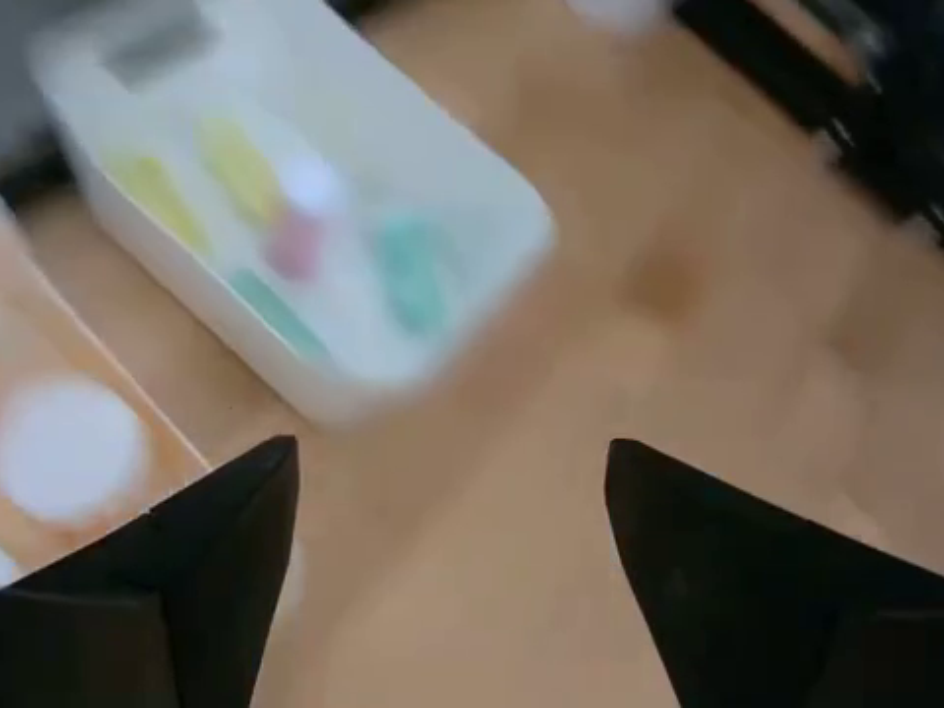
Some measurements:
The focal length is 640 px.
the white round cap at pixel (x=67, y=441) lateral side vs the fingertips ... Left
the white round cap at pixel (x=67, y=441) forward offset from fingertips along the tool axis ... 0.070 m
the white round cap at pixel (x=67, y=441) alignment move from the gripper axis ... Left 0.107 m, down 0.030 m
